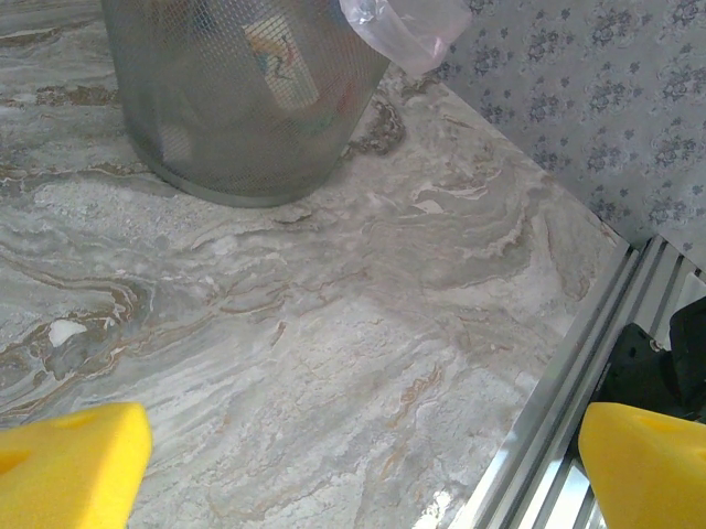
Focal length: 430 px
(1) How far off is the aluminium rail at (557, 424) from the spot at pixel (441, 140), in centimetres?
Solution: 36.5 centimetres
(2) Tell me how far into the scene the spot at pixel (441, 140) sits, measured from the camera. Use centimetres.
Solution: 57.0 centimetres
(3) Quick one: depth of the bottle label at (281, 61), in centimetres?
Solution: 28.5 centimetres
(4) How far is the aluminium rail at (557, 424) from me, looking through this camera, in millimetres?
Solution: 400 millimetres
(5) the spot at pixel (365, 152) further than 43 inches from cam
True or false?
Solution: false
